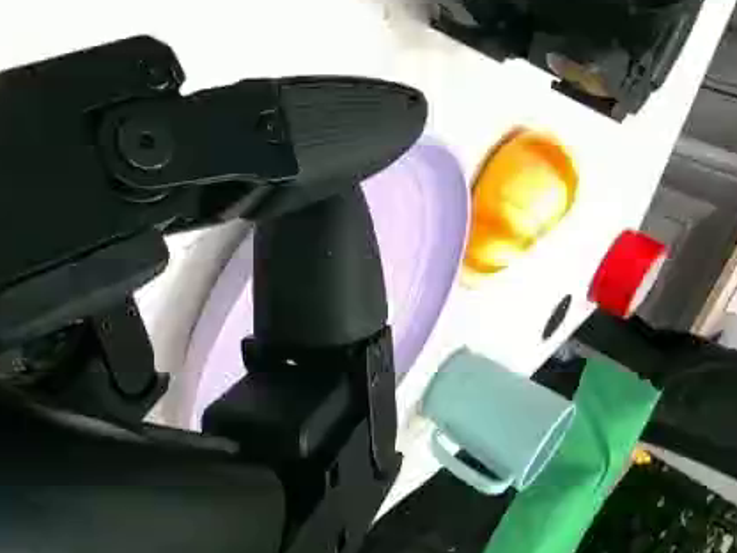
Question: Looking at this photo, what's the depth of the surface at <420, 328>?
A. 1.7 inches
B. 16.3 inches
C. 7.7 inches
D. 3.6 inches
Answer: B

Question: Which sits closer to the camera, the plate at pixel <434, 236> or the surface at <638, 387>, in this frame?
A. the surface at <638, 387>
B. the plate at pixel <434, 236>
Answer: B

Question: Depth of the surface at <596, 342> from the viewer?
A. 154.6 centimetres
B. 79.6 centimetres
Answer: A

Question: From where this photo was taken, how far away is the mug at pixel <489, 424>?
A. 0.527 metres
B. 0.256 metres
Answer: A

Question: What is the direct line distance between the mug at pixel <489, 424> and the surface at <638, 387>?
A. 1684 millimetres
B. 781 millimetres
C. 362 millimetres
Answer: B

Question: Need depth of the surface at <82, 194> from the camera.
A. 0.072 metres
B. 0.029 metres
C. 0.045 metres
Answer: A

